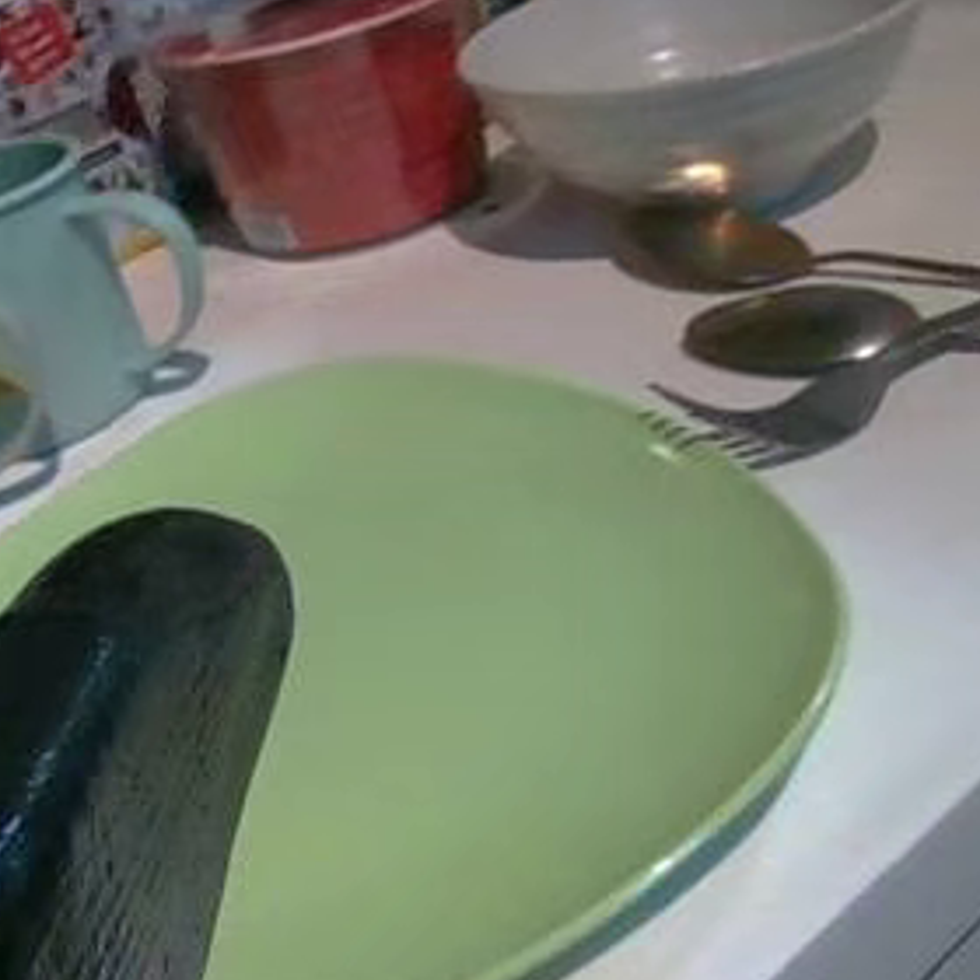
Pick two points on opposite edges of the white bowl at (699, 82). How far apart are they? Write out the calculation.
Physical size ≈ 12.5 cm
Edge pixels: (506, 124), (906, 39)
Size in pixels = √((906 − 506)² + (124 − 39)²) = 409 px
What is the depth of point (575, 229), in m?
0.497
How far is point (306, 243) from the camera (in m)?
0.520
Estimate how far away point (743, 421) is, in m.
0.360
